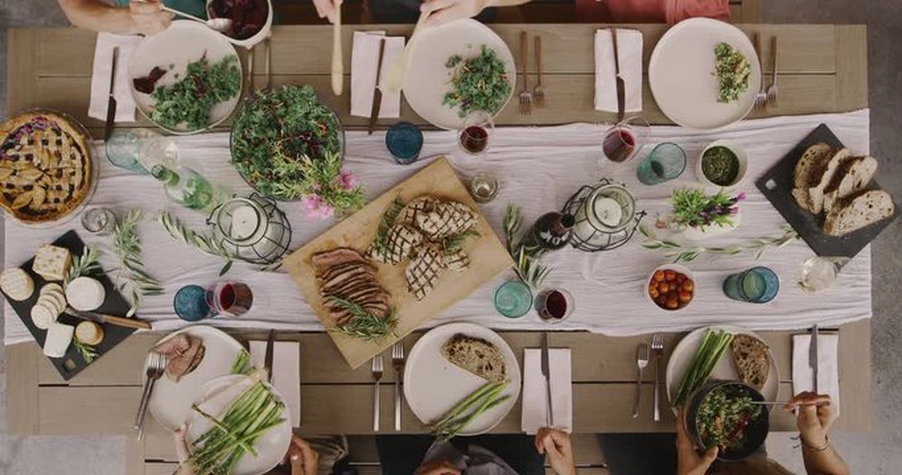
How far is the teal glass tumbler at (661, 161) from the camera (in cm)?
197.0
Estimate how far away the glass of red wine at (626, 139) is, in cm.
196.0
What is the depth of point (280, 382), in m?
1.936
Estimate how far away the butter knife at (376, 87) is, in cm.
199.4
